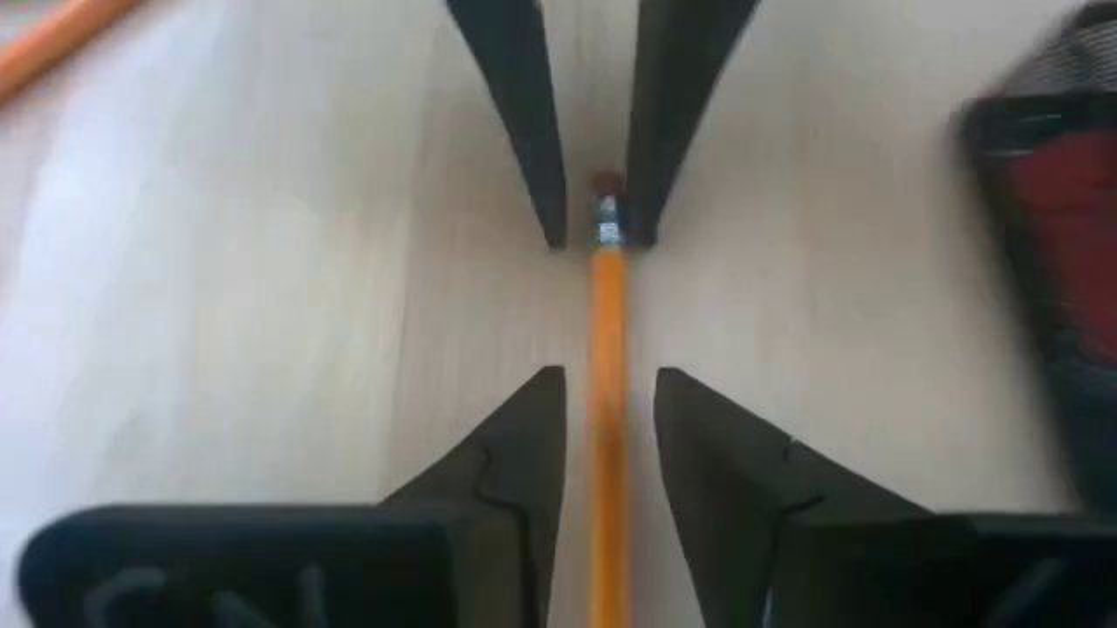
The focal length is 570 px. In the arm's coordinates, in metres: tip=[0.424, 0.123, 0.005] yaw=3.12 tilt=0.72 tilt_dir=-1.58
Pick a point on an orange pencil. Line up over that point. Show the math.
Orange pencil: at (75, 32)
Where the gripper would land: (607, 423)
Error right in the picture ≈ -0.138 m
Error up in the picture ≈ 0.102 m
Picture right, in the arm's axes = (cos(yaw), sin(yaw)) = (cos(3.12), sin(3.12)) = (-1.000, 0.022)
Picture up, in the arm's axes = (-sin(yaw), cos(yaw)) = (-0.022, -1.000)
Move = error right * picture right + error up * picture up = -0.138 * (-1.000, 0.022) + 0.102 * (-0.022, -1.000) = (0.136, -0.105) m
Target = tip + move = (0.424, 0.123) + (0.136, -0.105) = (0.560, 0.018) m
Length of the move = sqrt(0.136^2 + (-0.105)^2) = 0.172 m
Lined up already (within 0.02 m)? 0.172 >= 0.02, so no
